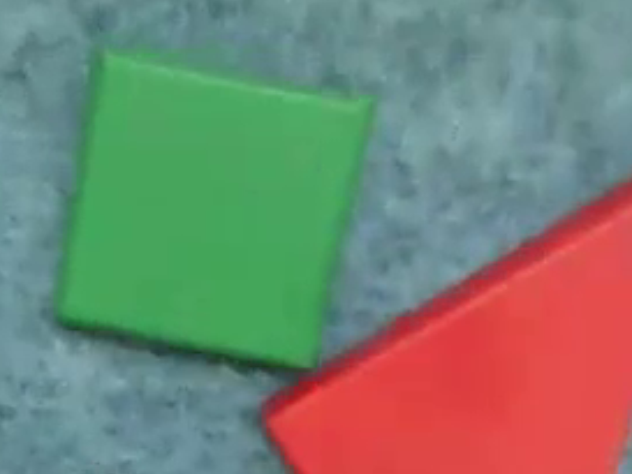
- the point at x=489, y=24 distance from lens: 6 in
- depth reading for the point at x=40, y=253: 6 in
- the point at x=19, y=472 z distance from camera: 6 in
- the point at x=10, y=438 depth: 6 in
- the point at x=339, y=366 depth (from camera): 6 in
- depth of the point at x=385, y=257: 6 in
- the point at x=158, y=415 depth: 6 in
